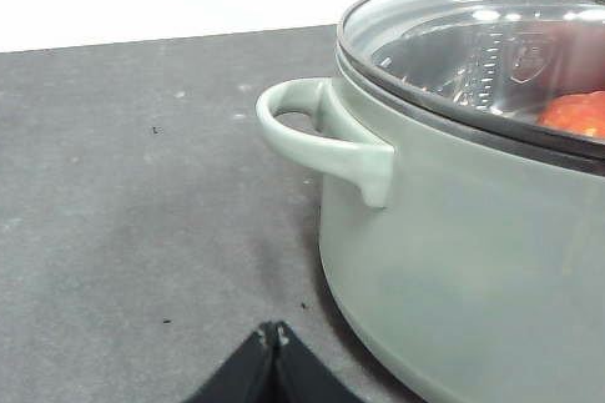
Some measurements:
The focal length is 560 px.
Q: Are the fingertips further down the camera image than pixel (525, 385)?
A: No.
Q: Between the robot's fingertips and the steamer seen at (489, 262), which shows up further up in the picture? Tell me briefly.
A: The steamer seen at (489, 262) is further up in the picture.
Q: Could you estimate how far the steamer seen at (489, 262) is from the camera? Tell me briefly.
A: 7.1 inches or so.
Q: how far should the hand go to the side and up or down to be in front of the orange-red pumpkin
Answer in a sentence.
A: It needs 5.7 inches right and 1.2 inches up.
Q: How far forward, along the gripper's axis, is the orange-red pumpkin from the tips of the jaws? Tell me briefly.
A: The orange-red pumpkin: 5.5 inches.
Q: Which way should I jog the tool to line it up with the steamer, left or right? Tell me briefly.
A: Should be right.
